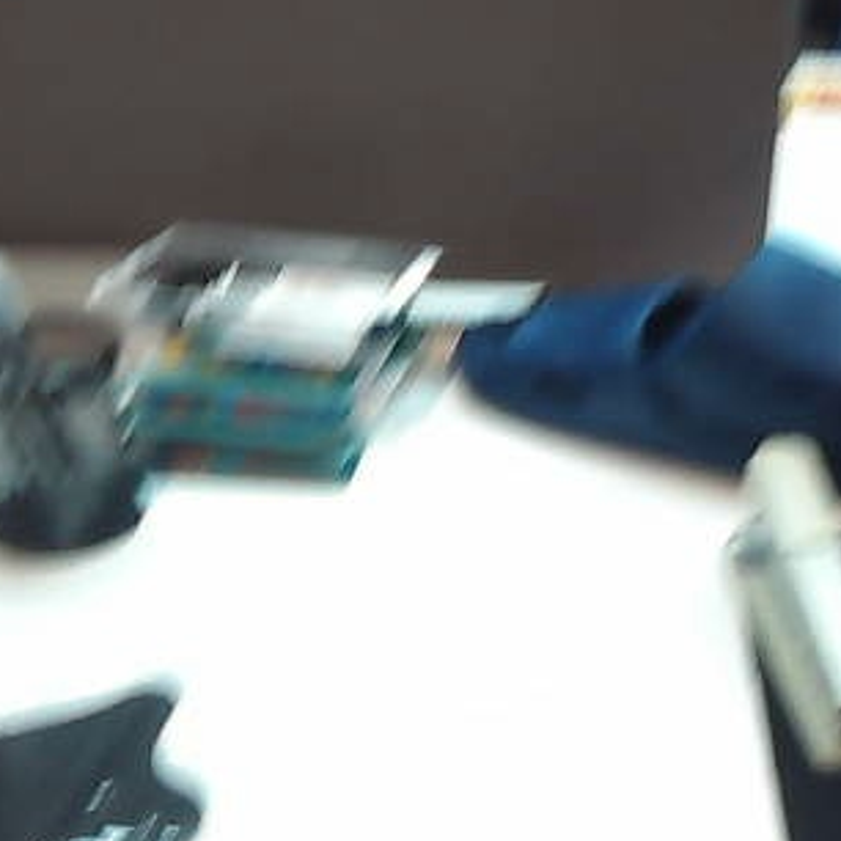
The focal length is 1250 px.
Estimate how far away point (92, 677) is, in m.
0.547
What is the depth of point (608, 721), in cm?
51.7
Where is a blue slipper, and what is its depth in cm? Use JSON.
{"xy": [680, 369], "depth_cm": 65.8}
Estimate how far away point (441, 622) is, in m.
0.575
